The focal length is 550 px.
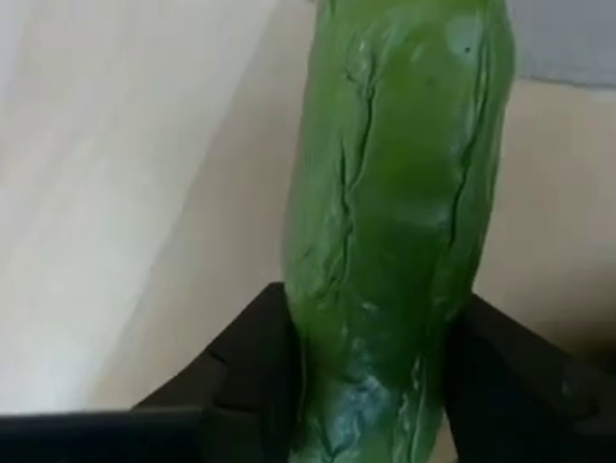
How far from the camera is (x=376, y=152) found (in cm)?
7.6

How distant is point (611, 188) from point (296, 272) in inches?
3.78

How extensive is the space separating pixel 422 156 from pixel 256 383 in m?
0.037

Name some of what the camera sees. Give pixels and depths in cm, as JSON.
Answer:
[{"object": "green cucumber", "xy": [391, 204], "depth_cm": 7.8}]

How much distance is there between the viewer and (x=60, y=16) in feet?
0.430

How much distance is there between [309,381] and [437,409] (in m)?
0.024

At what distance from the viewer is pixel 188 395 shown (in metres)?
0.065

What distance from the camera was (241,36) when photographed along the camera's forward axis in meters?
0.130

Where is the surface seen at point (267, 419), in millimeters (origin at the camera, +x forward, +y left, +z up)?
(70, 5, -24)

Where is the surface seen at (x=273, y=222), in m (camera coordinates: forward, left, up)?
(0.146, 0.009, 0.002)

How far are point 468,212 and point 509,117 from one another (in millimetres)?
64

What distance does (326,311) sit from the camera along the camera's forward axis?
0.083m

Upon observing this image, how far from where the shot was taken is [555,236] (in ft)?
0.471

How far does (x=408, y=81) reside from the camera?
0.073 m

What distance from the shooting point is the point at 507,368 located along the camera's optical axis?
2.94 inches

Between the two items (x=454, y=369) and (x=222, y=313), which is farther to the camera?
(x=222, y=313)

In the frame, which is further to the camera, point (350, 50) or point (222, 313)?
point (222, 313)
